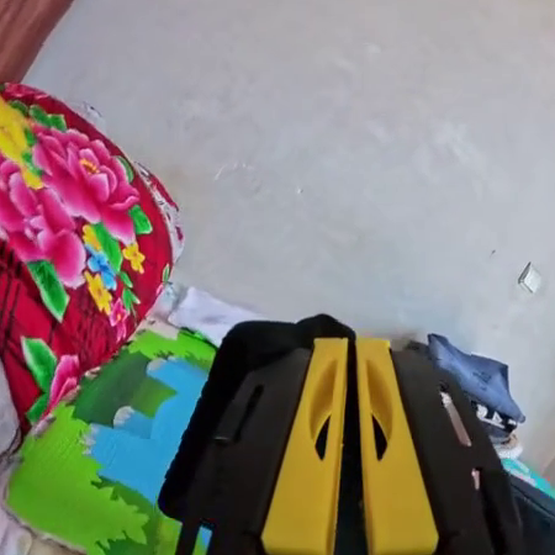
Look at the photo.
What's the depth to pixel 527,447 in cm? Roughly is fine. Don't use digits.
One hundred twenty-eight centimetres.
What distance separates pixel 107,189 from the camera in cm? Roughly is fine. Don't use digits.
Sixty-six centimetres.
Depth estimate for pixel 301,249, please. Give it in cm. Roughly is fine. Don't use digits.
One hundred seven centimetres.
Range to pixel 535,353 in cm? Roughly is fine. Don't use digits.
One hundred sixteen centimetres.
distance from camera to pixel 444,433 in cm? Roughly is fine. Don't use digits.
Seven centimetres.
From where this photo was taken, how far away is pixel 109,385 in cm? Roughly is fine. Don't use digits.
Forty-six centimetres.
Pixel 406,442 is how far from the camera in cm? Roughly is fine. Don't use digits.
Seven centimetres.
